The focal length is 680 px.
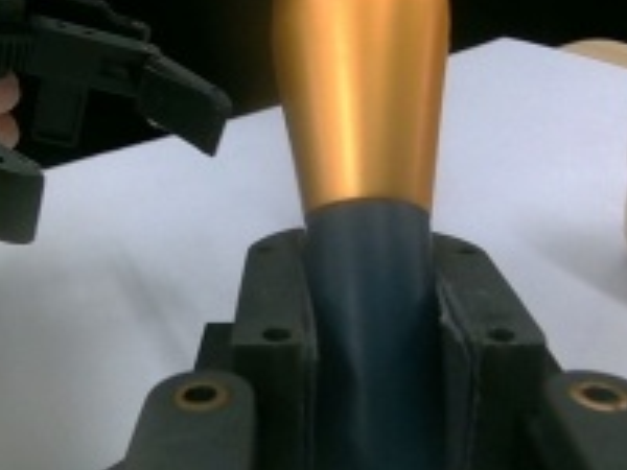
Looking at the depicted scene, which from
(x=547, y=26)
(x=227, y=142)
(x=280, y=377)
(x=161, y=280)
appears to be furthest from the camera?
(x=547, y=26)

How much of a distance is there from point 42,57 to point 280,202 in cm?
17.9

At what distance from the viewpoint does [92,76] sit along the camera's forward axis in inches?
9.93

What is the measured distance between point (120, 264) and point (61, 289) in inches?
1.30

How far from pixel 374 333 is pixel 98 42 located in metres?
0.21

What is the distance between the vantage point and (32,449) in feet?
0.83

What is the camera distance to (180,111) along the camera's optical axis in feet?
0.84

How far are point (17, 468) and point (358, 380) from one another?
0.22 metres

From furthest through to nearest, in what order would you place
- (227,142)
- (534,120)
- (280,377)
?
(227,142) > (534,120) > (280,377)

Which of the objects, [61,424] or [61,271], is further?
[61,271]

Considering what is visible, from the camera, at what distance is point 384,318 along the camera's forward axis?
0.07 metres

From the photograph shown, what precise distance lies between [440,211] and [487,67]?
0.779ft

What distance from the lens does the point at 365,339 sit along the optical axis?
72 mm

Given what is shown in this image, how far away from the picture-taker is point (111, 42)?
25.0cm

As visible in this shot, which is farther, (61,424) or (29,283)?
(29,283)

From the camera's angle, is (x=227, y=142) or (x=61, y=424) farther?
(x=227, y=142)

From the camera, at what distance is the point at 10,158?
173 millimetres

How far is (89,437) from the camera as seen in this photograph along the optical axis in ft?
0.83

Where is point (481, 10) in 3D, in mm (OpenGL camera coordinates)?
(242, 323, -990)

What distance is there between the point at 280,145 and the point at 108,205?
0.12 metres

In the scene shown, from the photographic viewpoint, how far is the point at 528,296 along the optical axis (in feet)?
0.95

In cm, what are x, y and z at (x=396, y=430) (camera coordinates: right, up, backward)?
(0.9, -2.0, -7.0)

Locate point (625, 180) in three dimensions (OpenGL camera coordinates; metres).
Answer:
(0.165, 0.029, -0.362)
